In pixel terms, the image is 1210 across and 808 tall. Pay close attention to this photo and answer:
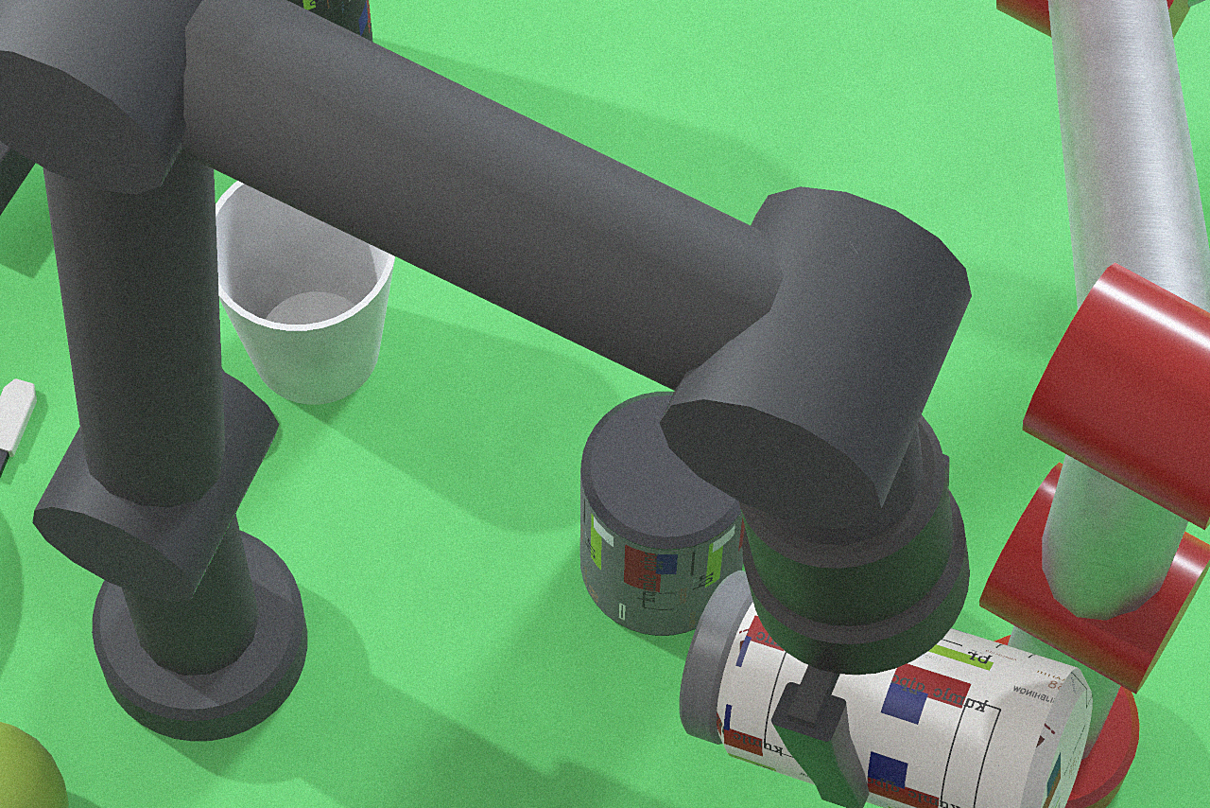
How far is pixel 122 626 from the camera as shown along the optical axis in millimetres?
1473

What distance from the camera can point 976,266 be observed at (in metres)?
1.59

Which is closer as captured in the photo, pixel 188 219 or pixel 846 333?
pixel 846 333

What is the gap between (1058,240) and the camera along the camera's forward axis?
1598 mm

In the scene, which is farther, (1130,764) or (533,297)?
(1130,764)

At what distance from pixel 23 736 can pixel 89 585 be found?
4.26 inches

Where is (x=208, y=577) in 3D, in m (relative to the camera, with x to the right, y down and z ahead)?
(-0.163, 0.071, 1.375)

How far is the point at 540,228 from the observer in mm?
981

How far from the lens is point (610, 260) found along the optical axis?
0.98m

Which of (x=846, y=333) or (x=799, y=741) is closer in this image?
(x=846, y=333)

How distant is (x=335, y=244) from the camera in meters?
1.54

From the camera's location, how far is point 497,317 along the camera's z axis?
1.58 m

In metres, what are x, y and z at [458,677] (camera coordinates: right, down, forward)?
(-0.066, 0.123, 1.502)

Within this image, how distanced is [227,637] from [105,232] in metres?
0.40

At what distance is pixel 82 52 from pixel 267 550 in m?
0.56

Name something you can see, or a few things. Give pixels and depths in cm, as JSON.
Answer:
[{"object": "can", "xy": [651, 524], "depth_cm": 141.5}, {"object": "cup", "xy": [301, 288], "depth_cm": 157.4}]

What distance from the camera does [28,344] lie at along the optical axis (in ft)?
5.15

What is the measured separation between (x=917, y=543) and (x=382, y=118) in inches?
8.92
